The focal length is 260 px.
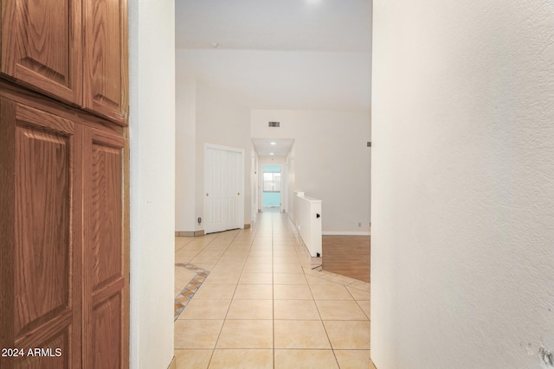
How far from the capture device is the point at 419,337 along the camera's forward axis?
1060 millimetres

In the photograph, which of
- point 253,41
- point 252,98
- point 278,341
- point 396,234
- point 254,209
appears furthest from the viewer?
point 254,209

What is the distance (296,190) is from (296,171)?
0.54 m

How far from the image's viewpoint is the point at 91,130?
948 millimetres

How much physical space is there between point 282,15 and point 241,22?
1.85 ft

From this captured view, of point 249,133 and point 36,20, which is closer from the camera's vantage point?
point 36,20

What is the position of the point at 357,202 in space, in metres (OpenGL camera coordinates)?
(2.26, -0.51, -7.41)

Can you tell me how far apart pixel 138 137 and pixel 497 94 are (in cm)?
132

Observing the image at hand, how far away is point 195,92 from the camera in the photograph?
5824 millimetres

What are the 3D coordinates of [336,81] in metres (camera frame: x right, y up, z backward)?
(1.23, 2.14, -5.47)

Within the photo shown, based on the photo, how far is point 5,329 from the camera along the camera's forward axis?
2.08 feet

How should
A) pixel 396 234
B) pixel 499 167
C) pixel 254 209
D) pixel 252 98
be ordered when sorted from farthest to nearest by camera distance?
pixel 254 209
pixel 252 98
pixel 396 234
pixel 499 167

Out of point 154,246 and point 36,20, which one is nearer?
point 36,20

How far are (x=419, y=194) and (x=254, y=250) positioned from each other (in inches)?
160

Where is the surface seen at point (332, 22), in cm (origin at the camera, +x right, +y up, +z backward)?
(73, 212, -345)

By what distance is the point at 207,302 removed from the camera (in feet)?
8.81

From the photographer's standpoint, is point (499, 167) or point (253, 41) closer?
point (499, 167)

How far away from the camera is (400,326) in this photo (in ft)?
4.05

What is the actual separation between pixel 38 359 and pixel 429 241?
131 cm

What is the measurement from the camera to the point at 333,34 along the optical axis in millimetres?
3713

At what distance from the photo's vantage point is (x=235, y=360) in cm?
179

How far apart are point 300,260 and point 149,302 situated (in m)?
3.14

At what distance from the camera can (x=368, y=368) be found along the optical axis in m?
1.70
